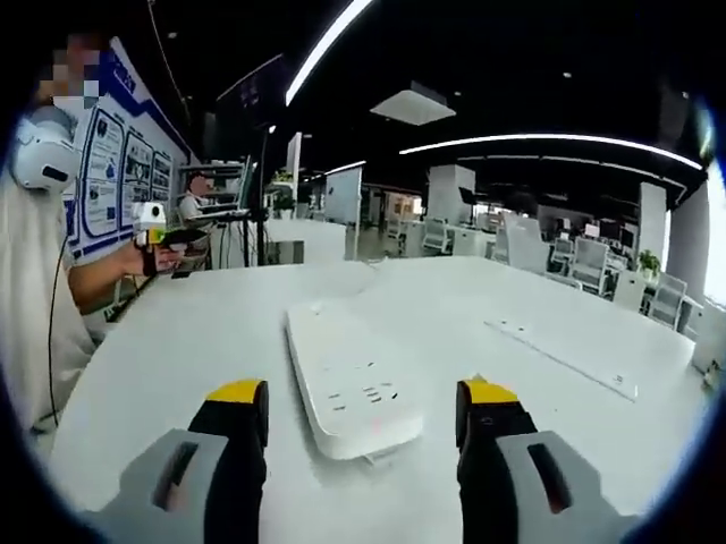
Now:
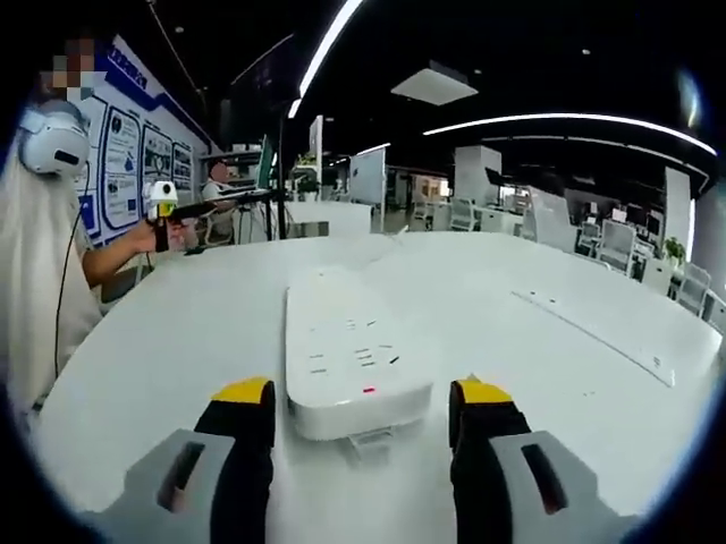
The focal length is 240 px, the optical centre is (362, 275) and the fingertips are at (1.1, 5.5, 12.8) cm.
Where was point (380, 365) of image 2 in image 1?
[385, 400]
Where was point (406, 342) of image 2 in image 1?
[402, 379]
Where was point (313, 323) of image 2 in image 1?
[324, 362]
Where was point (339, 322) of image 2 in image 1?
[345, 361]
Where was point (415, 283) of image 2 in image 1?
[398, 316]
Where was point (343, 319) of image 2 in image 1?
[348, 358]
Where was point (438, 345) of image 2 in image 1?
[423, 375]
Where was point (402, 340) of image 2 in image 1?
[398, 377]
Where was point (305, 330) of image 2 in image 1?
[320, 369]
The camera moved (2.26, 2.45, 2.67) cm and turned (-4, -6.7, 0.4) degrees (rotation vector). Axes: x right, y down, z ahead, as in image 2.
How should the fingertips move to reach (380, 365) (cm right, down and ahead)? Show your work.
In image 1: (385, 400)
Lens distortion: small
With the camera's turn undone = (385, 400) rotated by (4, 6.7, -0.4) degrees = (413, 381)
Shift in x = 413 − 380 = 33 px
Pixels from centre = 413 − 362 = 51 px
Depth = (focal length × move right − pixels from centre × move ahead) / shift = (240 × 2.26 − 51 × 2.67) / 33 = (542.4 − 136.17) / 33 = 406.23 / 33 = 12.3 cm
Right of the camera ≈ 0.9 cm
Down from the camera ≈ 4.8 cm
Offset = (right, down, depth) − fingertips = (0.9, 4.8, 12.3) − (1.1, 5.5, 12.8) = (-0.2, -0.7, -0.5) cm
Between the fingers? yes
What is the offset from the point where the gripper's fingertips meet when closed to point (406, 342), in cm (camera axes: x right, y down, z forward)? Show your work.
In image 1: (402, 379)
Lens distortion: small
With the camera's turn undone = (402, 379) rotated by (4, 6.7, -0.4) degrees = (431, 362)
Shift in x = 431 − 406 = 25 px
Pixels from centre = 431 − 362 = 69 px
Depth = (focal length × move right − pixels from centre × move ahead) / shift = (240 × 2.26 − 69 × 2.67) / 25 = (542.4 − 184.23) / 25 = 358.17 / 25 = 14.3 cm
Right of the camera ≈ 2.7 cm
Down from the camera ≈ 4.2 cm
Offset = (right, down, depth) − fingertips = (2.7, 4.2, 14.3) − (1.1, 5.5, 12.8) = (1.6, -1.3, 1.5) cm
Between the fingers? no
